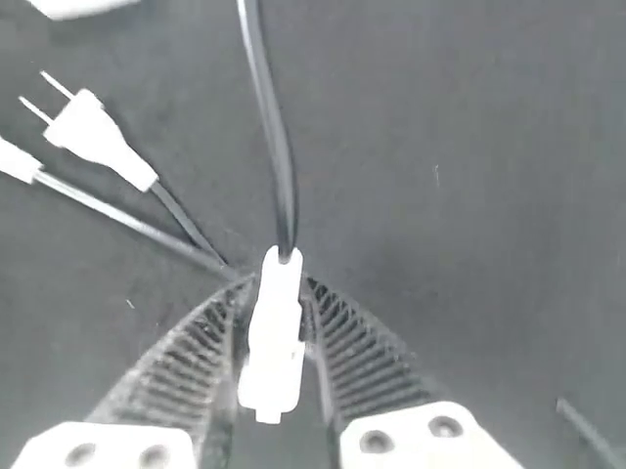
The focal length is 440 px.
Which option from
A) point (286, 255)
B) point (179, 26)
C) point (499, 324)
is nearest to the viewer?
point (286, 255)

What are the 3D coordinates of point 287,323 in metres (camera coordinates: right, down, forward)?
(-0.005, 0.025, 0.114)

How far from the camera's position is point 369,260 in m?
0.202

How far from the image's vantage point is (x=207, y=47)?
18.7cm

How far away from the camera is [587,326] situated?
21.9 cm

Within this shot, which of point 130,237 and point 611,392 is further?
point 611,392

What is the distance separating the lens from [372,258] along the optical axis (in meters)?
0.202

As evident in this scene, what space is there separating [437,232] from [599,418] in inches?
5.08

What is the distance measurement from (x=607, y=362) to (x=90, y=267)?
0.815 ft

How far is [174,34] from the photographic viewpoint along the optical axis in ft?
0.608

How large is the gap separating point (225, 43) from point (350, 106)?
0.060m

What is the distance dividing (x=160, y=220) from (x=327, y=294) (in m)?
0.100

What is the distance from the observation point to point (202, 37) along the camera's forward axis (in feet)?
0.613

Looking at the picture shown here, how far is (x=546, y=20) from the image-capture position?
20.6cm

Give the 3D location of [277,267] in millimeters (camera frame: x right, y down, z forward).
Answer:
(-8, 11, 123)

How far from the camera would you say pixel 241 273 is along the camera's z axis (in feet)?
0.639

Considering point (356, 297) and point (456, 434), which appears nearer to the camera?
point (456, 434)

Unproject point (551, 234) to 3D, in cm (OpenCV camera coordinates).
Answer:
(11.7, 0.3, 21.4)

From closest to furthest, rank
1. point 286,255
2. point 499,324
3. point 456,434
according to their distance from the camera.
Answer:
point 456,434, point 286,255, point 499,324

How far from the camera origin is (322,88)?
0.195m

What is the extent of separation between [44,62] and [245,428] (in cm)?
17.6

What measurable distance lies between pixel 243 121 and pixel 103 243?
7.8 centimetres
